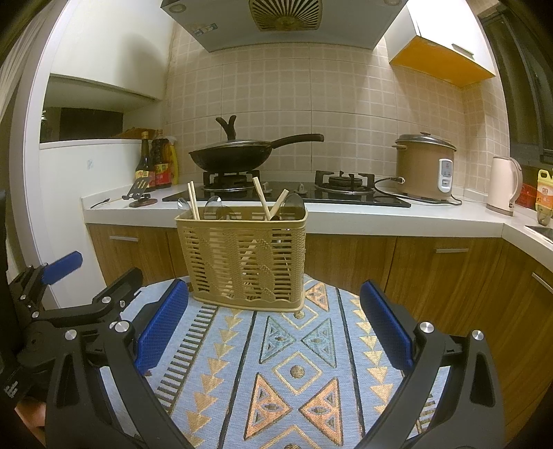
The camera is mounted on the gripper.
Distance of the surface at (143,345) relative to the surface at (148,239)?
Options: 1041 mm | 1884 mm | 3409 mm | 575 mm

575 mm

Out of the surface at (228,287) and the surface at (143,345), which is closer in?
Options: the surface at (143,345) | the surface at (228,287)

the surface at (143,345)

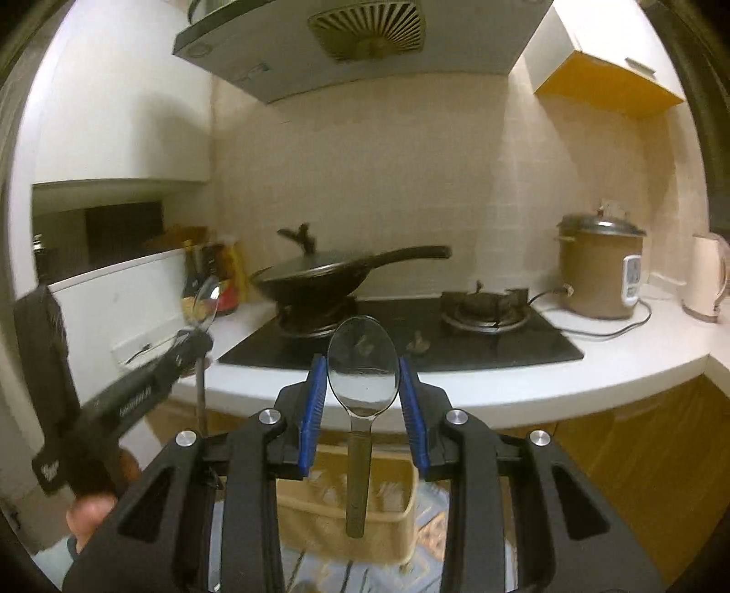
Distance of the surface at (178,355) relative to the surface at (450,343)?
Options: 176 mm | 777 mm | 289 mm | 474 mm

474 mm

Out of the surface at (492,369) and the surface at (262,64), which is closer in?
Options: the surface at (262,64) | the surface at (492,369)

the surface at (492,369)

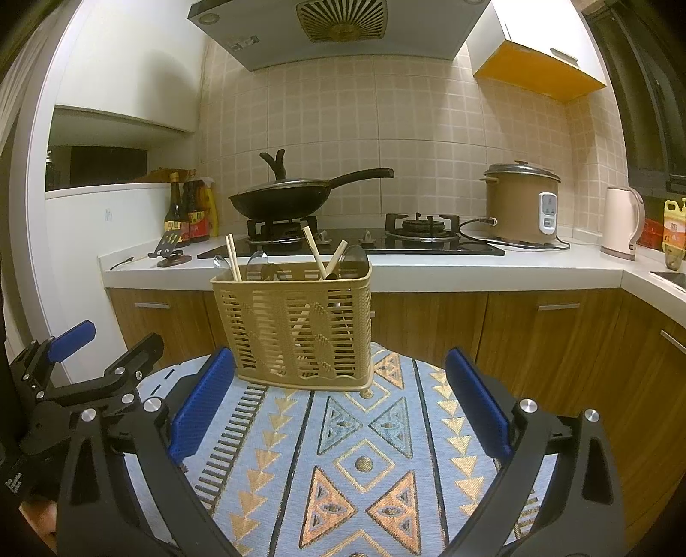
Distance of the surface at (257,160) relative to the surface at (365,116)?
Options: 265 mm | 479 mm

479 mm

Out of the surface at (339,292) and the surface at (235,226), which is closer in?
Options: the surface at (235,226) | the surface at (339,292)

the surface at (339,292)

